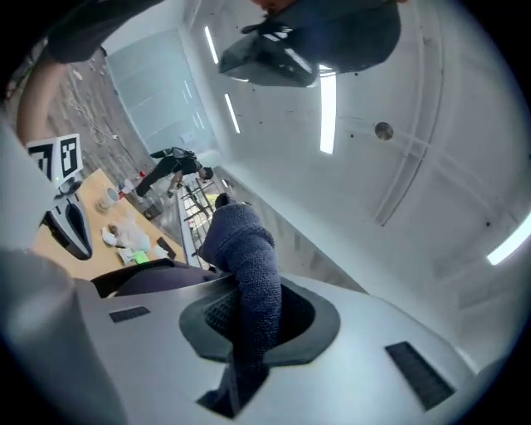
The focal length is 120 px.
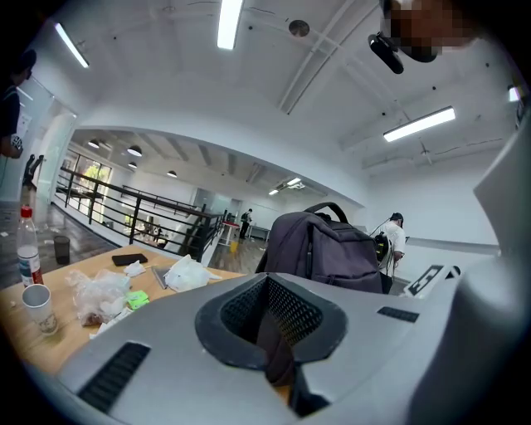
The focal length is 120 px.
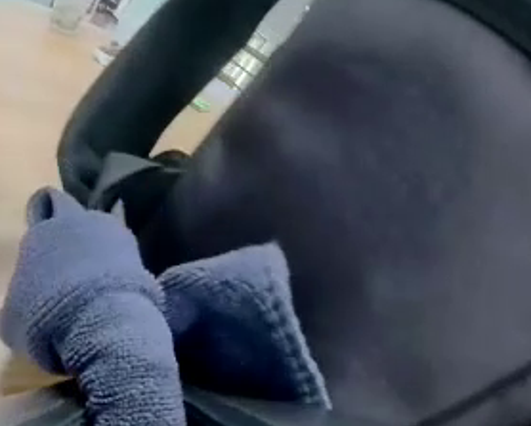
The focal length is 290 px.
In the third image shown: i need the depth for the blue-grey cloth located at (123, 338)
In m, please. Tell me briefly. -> Approximately 0.063m.
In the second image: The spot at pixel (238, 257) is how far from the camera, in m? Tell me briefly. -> Roughly 3.113m.
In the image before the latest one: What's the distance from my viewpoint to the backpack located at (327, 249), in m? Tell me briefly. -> It's about 0.228m away.
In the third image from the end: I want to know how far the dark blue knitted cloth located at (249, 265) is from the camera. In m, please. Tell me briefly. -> Estimated at 0.071m.
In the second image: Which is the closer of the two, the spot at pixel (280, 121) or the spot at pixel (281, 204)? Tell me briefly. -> The closer one is the spot at pixel (280, 121).
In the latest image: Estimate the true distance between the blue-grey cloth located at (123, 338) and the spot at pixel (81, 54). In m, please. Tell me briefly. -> ~0.490m
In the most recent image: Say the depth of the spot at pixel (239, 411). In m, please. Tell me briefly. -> Close to 0.073m.
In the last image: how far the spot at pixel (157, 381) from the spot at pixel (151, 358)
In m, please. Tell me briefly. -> That's roughly 0.006m.
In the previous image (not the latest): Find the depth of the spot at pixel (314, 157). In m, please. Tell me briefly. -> Around 2.428m.
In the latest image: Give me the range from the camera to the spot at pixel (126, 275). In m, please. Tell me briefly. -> It's roughly 0.074m from the lens.
